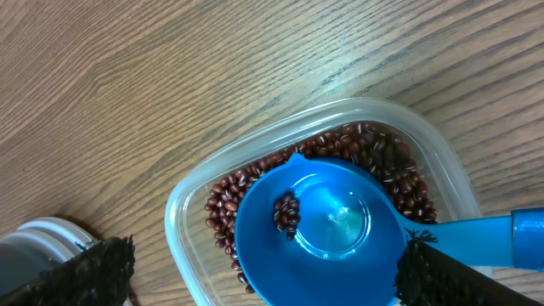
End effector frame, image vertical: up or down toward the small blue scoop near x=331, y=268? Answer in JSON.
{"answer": "down"}
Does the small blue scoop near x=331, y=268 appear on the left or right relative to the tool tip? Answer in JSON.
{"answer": "right"}
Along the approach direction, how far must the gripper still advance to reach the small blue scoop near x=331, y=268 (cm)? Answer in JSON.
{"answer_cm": 5.5}
